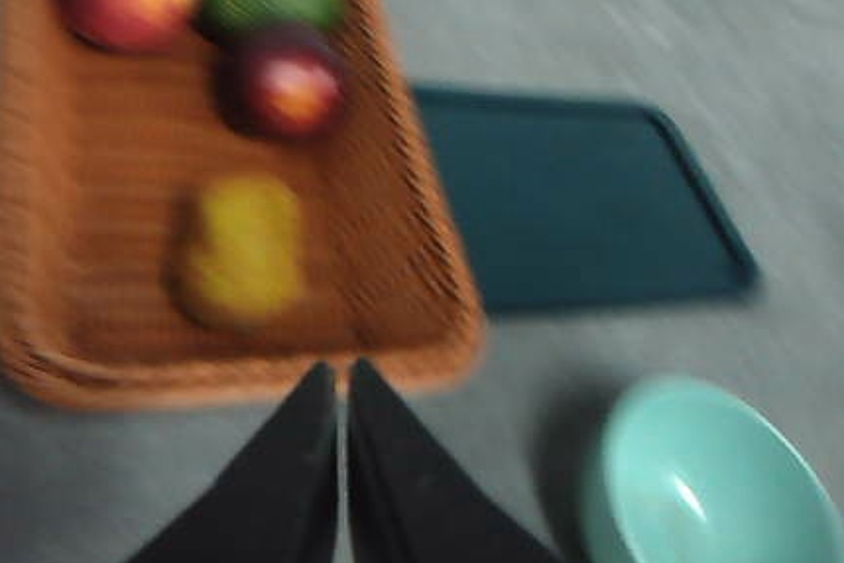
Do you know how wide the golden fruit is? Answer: roughly 0.053 m
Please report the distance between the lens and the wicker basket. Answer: roughly 0.379 m
